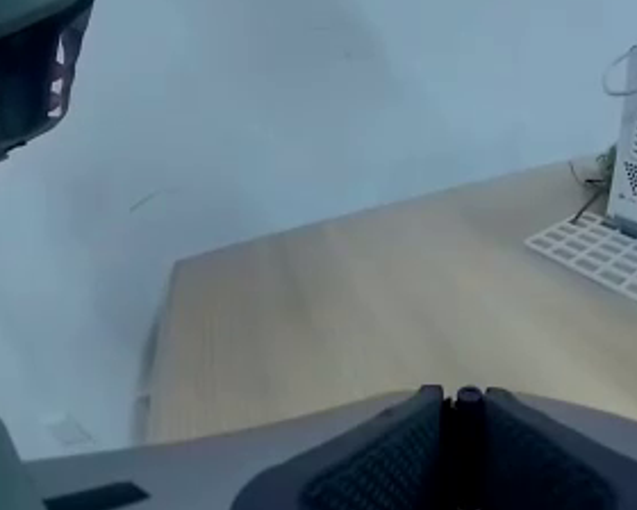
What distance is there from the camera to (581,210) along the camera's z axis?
0.421 meters

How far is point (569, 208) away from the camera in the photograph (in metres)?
0.440

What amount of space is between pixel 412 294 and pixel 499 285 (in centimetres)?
9.7

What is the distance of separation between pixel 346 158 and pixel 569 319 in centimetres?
52.9

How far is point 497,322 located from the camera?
29.5 cm

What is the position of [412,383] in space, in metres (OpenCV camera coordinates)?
(0.070, 0.105, 0.266)

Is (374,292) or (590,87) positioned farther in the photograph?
(590,87)

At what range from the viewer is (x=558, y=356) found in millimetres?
238

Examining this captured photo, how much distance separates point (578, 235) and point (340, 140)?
475 millimetres

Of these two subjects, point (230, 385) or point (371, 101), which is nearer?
point (230, 385)

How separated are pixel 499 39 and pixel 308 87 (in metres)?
0.456

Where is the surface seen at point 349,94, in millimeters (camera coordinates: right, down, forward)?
(44, -305, 630)

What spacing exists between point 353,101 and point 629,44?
3.177 ft

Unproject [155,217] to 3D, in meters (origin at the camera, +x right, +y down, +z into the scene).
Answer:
(-0.302, -0.063, 0.664)

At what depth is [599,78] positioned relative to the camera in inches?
27.86

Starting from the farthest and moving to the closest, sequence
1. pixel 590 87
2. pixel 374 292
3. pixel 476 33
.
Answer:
pixel 590 87 > pixel 476 33 > pixel 374 292

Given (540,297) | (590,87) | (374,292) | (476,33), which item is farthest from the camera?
(590,87)

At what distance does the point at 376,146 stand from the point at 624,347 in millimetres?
586

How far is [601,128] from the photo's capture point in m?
0.792

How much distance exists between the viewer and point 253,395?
11.87 inches

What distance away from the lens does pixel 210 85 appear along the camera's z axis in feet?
1.907

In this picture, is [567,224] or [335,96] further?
[335,96]

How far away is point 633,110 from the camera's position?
0.270 meters
